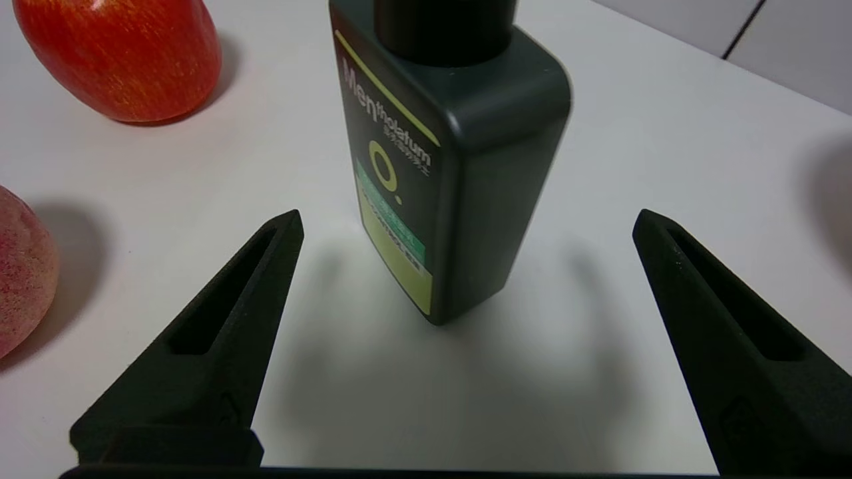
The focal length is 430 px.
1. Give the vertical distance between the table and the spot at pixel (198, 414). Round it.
Its height is 9cm.
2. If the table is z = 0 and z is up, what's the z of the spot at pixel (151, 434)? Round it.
It's 10cm up.
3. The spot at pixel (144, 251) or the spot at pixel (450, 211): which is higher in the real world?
The spot at pixel (450, 211) is higher.
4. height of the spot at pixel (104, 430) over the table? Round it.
It's 9cm up.
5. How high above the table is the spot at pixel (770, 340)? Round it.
It's 9cm up.
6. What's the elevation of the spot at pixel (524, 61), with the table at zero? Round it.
It's 10cm up.
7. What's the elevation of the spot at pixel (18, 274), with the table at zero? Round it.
Its height is 3cm.
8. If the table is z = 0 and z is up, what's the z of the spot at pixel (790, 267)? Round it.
It's 0cm up.
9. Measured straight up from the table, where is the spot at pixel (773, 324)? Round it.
Its height is 9cm.
